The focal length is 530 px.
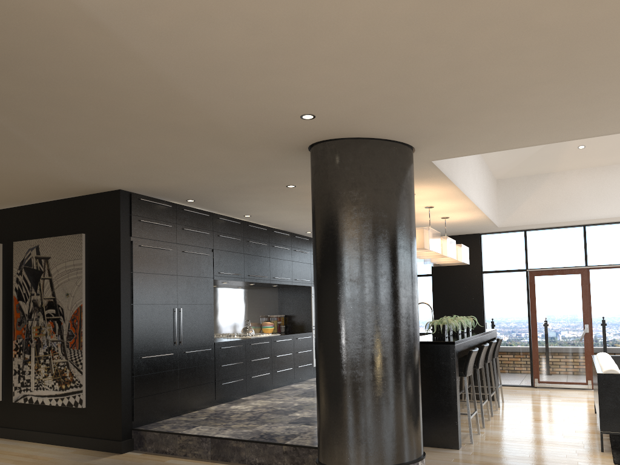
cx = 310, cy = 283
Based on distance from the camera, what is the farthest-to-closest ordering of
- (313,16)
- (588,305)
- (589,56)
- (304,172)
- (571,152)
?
(588,305) → (571,152) → (304,172) → (589,56) → (313,16)

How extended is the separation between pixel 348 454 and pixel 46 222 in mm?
4365

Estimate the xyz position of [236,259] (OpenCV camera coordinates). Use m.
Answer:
(-1.02, -0.34, 7.44)

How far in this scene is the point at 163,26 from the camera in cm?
247

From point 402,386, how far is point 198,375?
3.24 meters

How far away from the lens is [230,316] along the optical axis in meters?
8.45

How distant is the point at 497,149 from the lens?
454cm

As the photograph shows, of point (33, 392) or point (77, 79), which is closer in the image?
point (77, 79)

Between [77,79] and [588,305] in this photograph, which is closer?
[77,79]

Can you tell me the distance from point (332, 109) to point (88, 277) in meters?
3.55

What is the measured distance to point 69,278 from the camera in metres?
5.85

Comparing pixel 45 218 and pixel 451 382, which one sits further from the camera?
pixel 45 218

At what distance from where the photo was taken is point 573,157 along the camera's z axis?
8190mm

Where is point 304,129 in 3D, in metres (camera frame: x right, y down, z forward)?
(-0.04, -1.13, 3.91)

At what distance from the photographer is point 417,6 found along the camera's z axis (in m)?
2.36

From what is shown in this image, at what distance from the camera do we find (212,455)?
202 inches

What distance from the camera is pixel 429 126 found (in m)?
3.91

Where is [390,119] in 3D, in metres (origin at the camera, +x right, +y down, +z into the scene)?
(0.57, -1.15, 3.75)

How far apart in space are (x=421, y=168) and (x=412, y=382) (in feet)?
6.84

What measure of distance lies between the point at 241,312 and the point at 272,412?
268cm

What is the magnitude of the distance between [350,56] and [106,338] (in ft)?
13.4

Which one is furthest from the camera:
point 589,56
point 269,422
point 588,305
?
point 588,305

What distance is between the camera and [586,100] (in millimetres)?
3492
